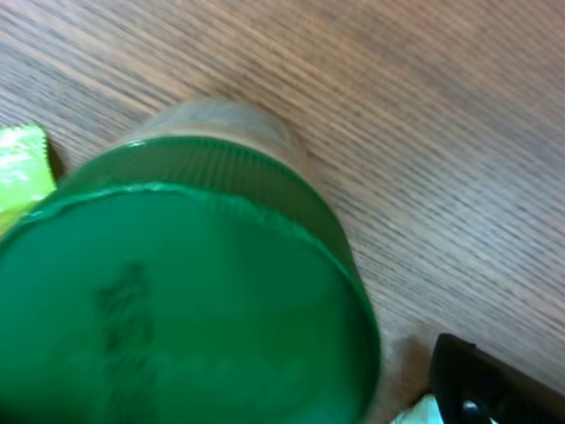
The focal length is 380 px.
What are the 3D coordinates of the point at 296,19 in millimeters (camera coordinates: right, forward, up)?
(4, 118, 59)

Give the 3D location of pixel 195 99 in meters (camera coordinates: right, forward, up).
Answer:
(-0.028, 0.122, 0.036)

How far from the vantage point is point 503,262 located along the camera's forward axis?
0.159 meters

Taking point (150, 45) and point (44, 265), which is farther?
point (150, 45)

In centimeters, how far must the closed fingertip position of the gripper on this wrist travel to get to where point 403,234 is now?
8.3

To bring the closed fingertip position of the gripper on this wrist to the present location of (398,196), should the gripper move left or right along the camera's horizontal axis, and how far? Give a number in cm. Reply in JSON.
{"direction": "right", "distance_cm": 5.1}

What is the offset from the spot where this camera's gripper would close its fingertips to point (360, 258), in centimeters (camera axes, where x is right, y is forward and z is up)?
(3.9, 5.9, 1.6)

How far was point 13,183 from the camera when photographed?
120mm

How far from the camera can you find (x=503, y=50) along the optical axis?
0.127 m

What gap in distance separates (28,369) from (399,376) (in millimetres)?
164

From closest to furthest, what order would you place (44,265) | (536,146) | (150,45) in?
(44,265), (150,45), (536,146)

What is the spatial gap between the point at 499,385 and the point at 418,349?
0.106 m

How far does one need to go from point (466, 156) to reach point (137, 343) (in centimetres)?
12.7

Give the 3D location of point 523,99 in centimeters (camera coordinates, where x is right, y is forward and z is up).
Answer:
(8.0, 13.4, 3.8)

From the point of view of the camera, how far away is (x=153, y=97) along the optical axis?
123 mm

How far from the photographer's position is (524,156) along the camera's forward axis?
14.2cm

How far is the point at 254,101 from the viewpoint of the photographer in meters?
0.126

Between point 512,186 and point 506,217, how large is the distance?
0.040 ft

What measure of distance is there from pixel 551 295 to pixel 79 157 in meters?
0.194

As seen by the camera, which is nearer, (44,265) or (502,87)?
(44,265)

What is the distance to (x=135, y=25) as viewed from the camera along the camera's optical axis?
0.114 metres

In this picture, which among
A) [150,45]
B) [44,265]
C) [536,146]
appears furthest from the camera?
[536,146]

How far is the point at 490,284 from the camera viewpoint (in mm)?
163

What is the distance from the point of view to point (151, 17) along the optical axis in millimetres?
114

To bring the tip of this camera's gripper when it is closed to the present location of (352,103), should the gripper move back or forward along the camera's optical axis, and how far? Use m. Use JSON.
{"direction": "forward", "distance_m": 0.035}

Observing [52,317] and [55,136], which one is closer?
[52,317]

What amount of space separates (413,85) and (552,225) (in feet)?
0.263
